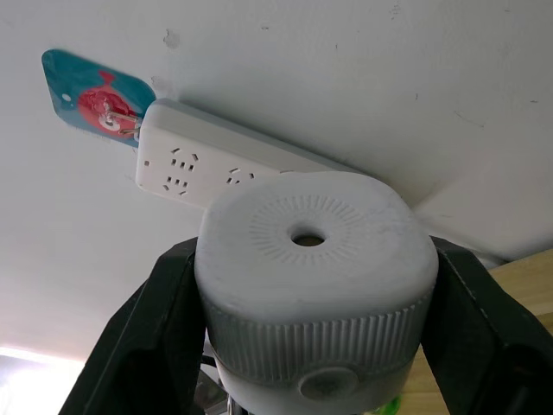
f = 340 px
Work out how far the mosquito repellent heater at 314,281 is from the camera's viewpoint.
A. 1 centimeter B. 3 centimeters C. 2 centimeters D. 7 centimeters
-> D
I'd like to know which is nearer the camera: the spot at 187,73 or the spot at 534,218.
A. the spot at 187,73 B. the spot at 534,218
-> A
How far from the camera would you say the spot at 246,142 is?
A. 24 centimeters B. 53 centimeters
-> A
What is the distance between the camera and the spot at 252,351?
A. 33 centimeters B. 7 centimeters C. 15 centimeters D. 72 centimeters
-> B
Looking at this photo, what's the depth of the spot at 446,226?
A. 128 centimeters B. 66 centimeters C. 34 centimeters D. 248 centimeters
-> C
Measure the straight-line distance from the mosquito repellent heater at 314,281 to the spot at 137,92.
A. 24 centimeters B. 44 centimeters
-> A
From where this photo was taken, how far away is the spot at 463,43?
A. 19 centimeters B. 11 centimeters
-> A
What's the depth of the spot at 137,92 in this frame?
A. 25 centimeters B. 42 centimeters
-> A
